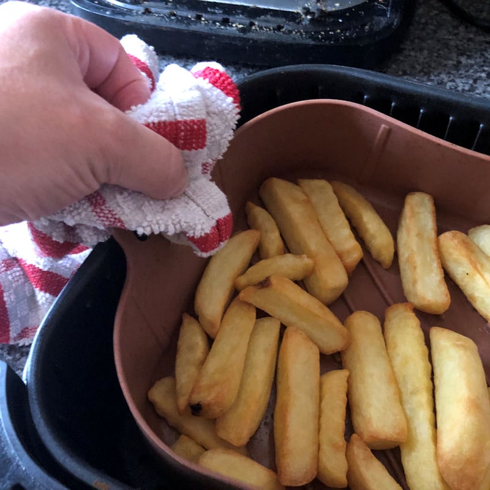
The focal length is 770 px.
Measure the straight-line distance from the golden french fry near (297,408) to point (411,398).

55 millimetres

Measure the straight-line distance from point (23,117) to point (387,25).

255 millimetres

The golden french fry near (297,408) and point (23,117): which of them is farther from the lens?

The golden french fry near (297,408)

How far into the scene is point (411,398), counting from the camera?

358 millimetres

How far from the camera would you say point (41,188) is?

275 millimetres

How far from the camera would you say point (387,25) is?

446 millimetres

